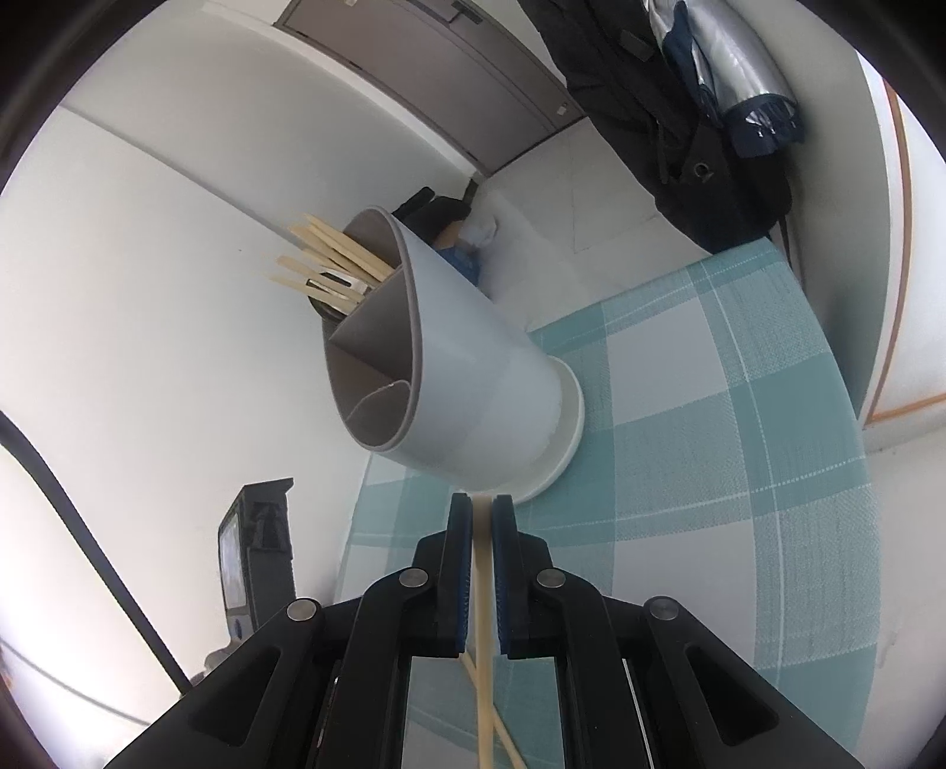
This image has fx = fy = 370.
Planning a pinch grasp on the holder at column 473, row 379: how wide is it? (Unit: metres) 0.105 m.
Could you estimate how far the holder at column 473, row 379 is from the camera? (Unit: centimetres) 17.1 cm.
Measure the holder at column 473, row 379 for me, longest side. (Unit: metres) 0.154 m.
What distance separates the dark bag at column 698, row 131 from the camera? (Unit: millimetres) 201 mm.
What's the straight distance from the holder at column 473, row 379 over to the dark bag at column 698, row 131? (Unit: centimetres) 29.4 cm.
